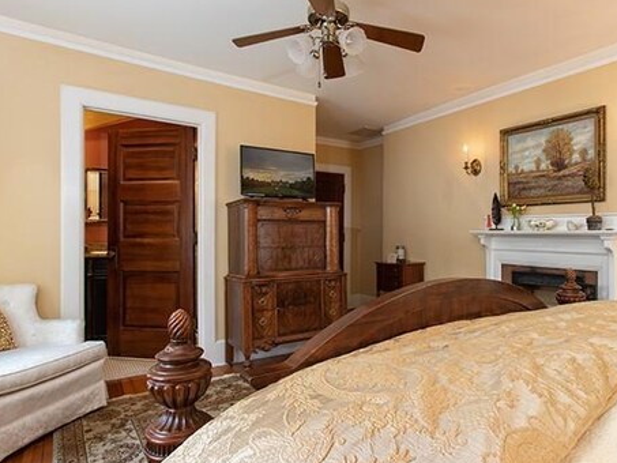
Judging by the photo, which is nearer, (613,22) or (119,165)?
(613,22)

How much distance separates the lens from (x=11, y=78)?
9.85 feet

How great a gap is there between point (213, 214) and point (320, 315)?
135cm

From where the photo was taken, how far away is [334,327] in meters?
1.17

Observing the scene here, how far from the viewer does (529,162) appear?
3.58m

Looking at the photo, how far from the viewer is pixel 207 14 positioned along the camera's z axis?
8.98ft

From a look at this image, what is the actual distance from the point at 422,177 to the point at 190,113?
2.73 metres

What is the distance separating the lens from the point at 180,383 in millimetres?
886

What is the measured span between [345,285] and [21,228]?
8.37 ft

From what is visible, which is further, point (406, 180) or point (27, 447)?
point (406, 180)

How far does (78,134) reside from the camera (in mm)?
3189

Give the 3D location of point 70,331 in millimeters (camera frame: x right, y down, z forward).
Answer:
(-1544, 660, 2787)

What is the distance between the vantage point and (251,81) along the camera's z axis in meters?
3.90

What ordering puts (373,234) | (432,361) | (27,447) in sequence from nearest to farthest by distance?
(432,361), (27,447), (373,234)

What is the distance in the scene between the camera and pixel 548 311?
5.04ft

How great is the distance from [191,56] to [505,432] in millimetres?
3537

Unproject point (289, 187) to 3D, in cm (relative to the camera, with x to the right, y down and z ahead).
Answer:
(-17, -43, 394)

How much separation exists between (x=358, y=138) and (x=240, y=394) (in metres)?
4.21

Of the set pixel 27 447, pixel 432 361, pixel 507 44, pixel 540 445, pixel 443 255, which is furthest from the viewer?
pixel 443 255

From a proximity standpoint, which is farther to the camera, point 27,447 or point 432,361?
point 27,447

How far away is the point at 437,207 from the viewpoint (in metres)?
4.59

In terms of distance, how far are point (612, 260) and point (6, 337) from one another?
14.0ft

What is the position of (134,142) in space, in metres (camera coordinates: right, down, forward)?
(-1.66, -0.86, 4.07)
